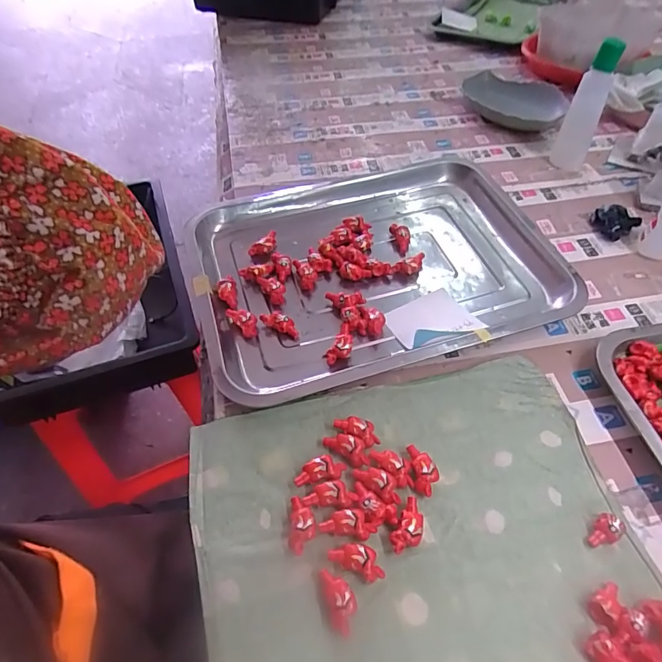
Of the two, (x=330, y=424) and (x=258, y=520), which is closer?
(x=258, y=520)

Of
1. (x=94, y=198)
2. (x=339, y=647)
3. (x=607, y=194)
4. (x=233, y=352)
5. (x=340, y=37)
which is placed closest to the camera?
(x=94, y=198)

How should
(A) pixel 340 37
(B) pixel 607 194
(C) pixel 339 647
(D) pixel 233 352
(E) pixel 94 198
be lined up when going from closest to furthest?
(E) pixel 94 198, (C) pixel 339 647, (D) pixel 233 352, (B) pixel 607 194, (A) pixel 340 37

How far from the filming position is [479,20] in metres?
0.894

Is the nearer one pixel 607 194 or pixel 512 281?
pixel 512 281

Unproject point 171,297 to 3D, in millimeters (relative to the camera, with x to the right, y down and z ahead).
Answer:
(-273, -57, 798)

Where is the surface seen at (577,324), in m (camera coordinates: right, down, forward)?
(0.232, -0.006, 0.437)

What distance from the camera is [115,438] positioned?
3.862 feet

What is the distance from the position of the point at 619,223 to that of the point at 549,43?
39.0 cm

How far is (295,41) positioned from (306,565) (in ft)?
2.966

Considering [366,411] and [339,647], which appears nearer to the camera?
[339,647]

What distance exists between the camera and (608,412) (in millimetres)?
383

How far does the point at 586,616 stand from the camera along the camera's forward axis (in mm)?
295

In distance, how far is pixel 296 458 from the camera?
1.178 feet

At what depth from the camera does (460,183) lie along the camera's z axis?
1.813 feet

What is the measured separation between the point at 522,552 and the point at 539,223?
35.5 cm

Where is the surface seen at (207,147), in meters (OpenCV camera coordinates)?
(-0.544, -0.810, 2.052)

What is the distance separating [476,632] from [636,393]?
222 mm

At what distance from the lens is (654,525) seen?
33.0cm

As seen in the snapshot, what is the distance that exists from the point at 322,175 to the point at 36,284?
46.1 centimetres

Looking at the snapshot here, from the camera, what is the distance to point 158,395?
1285mm

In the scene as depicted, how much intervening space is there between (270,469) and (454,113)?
581 mm

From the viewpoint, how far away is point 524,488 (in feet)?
1.130
